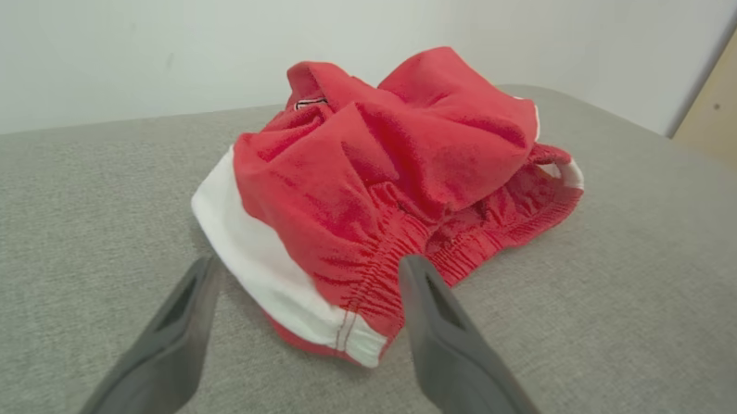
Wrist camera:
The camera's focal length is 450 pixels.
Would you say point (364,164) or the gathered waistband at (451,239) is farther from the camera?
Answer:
Farther: the gathered waistband at (451,239)
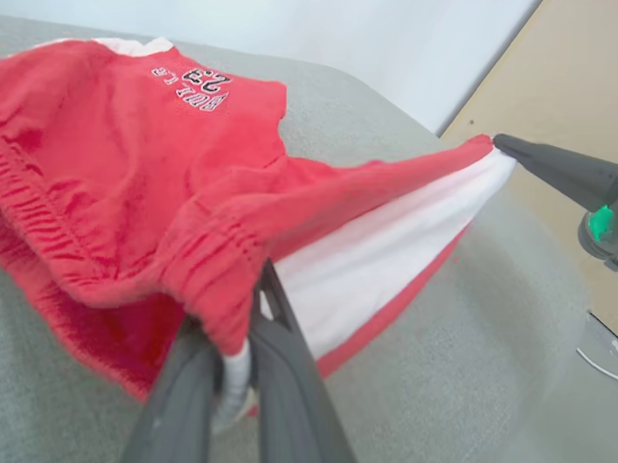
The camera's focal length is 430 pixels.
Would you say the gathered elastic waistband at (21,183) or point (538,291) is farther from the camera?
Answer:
Farther: point (538,291)
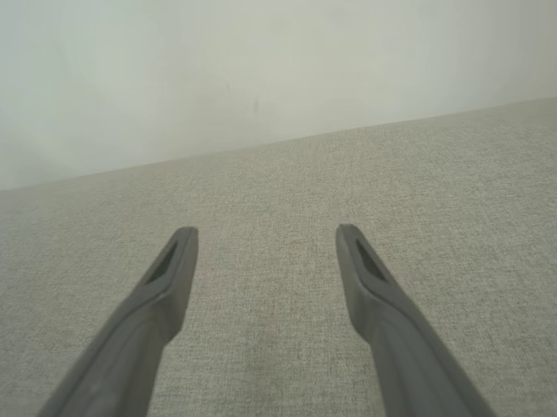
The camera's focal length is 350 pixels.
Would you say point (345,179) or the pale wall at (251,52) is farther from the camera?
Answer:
Farther: the pale wall at (251,52)
